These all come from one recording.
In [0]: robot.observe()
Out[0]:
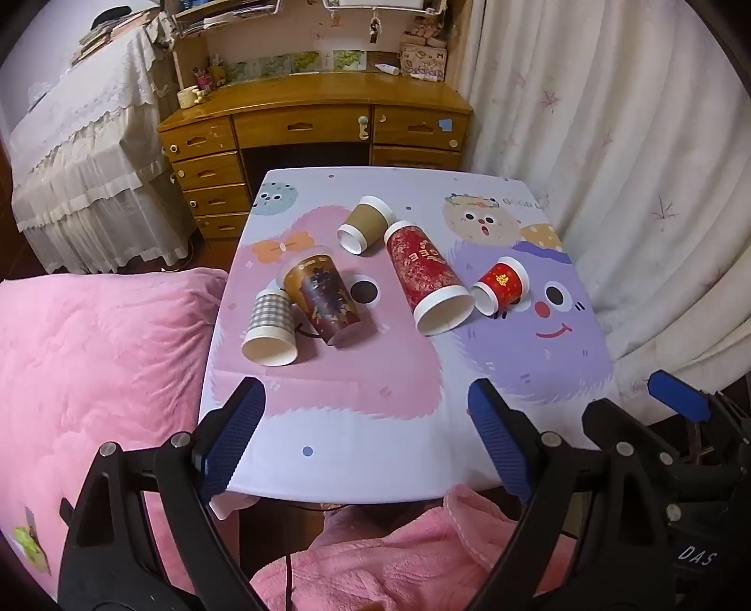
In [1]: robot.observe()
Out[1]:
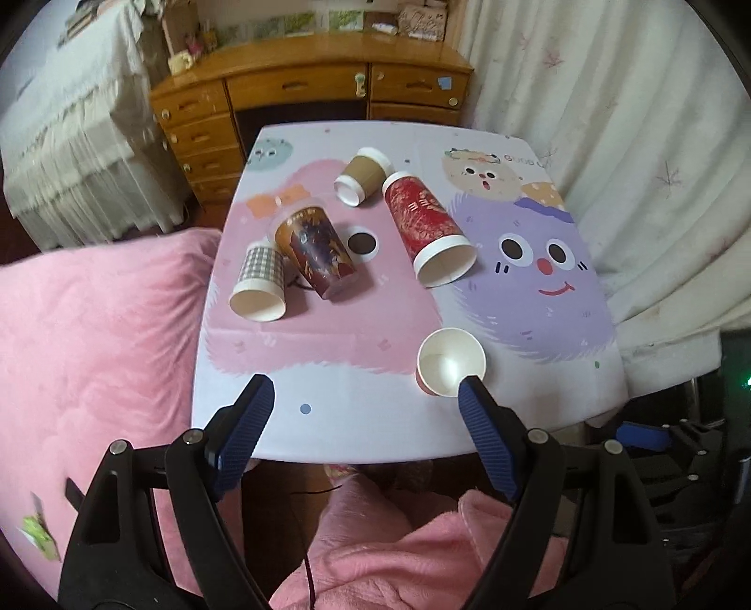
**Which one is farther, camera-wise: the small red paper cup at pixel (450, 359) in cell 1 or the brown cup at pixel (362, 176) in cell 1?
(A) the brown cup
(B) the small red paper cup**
A

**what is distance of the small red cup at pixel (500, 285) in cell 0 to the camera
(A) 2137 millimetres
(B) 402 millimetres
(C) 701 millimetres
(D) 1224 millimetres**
B

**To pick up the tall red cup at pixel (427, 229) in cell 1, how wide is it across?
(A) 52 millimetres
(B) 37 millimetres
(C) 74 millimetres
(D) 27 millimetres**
C

